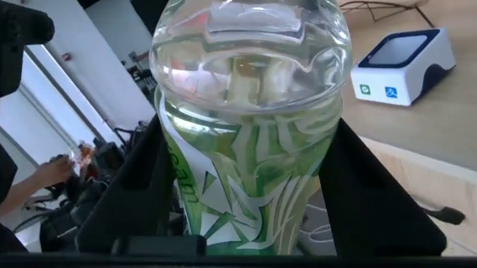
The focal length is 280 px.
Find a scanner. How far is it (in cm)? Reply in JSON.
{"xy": [397, 66], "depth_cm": 38.0}
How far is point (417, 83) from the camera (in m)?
0.384
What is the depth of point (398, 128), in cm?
37.4
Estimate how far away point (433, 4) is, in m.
0.622
